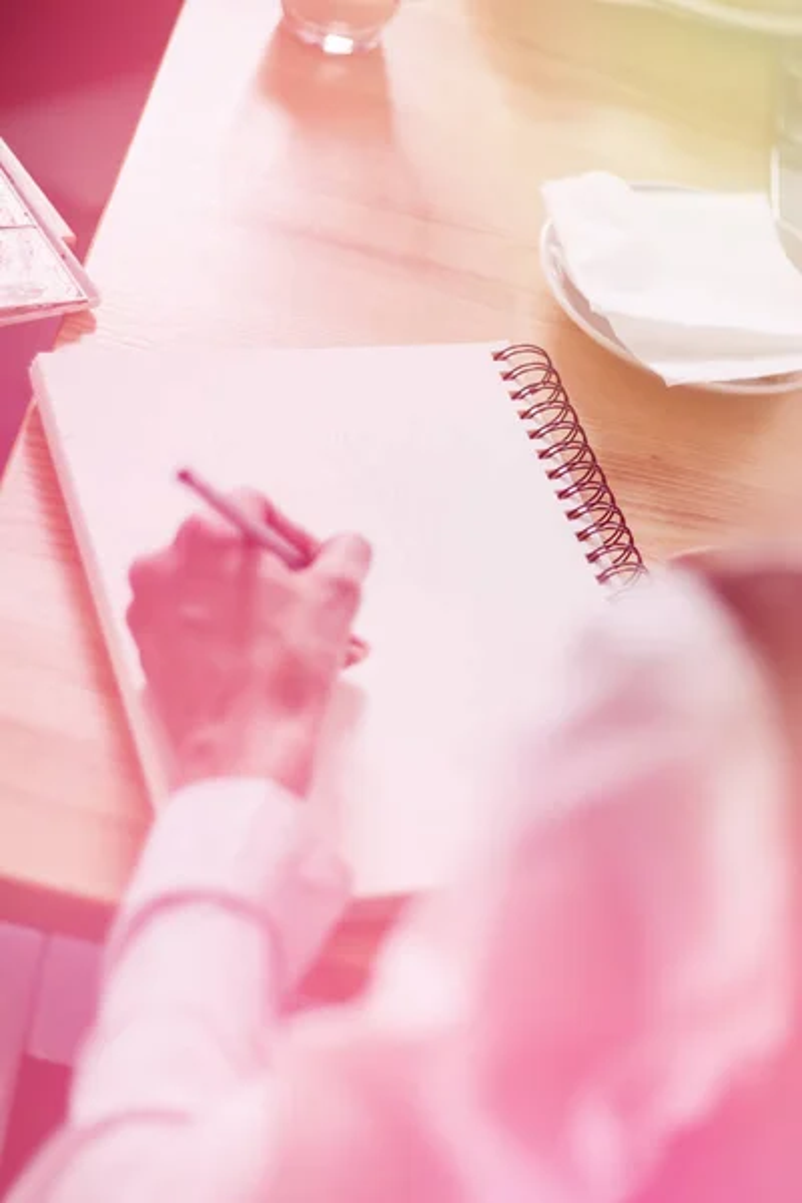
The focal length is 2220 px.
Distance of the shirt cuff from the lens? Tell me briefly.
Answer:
The range from the camera to the shirt cuff is 79.6 centimeters.
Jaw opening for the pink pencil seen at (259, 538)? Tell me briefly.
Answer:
The pink pencil seen at (259, 538) has a width of 0.8 centimeters.
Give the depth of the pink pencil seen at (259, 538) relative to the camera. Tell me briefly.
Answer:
The distance between the lens and the pink pencil seen at (259, 538) is 87.6 centimeters.
